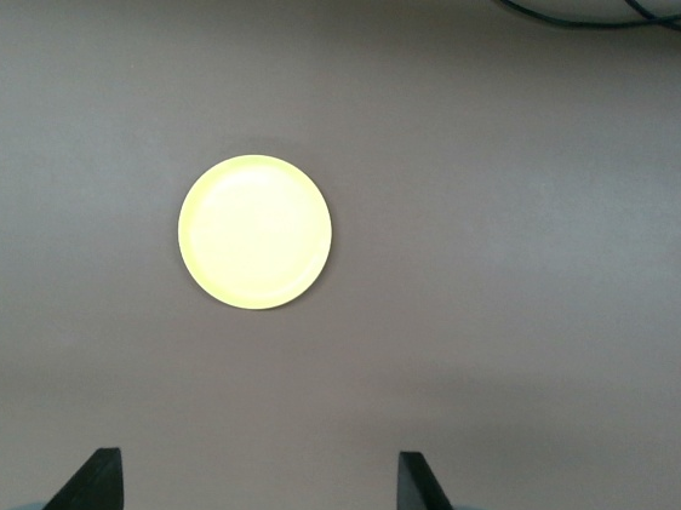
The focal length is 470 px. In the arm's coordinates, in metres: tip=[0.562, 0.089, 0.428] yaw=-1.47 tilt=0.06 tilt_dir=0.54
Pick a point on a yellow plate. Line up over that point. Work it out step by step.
Yellow plate: at (253, 227)
Spot straight below the gripper: (292, 318)
Offset right in the picture ≈ -0.047 m
Offset up in the picture ≈ 0.114 m
Picture right, in the arm's axes = (cos(yaw), sin(yaw)) = (cos(-1.47), sin(-1.47)) = (0.101, -0.995)
Picture up, in the arm's axes = (-sin(yaw), cos(yaw)) = (0.995, 0.101)
Move = offset right * picture right + offset up * picture up = -0.047 * (0.101, -0.995) + 0.114 * (0.995, 0.101) = (0.109, 0.058) m
Goal = tip + move = (0.562, 0.089) + (0.109, 0.058) = (0.671, 0.147) m
Distance to move = sqrt(0.109^2 + 0.058^2) = 0.123 m
Lined up before moving (within 0.02 m)? 0.123 >= 0.02, so no
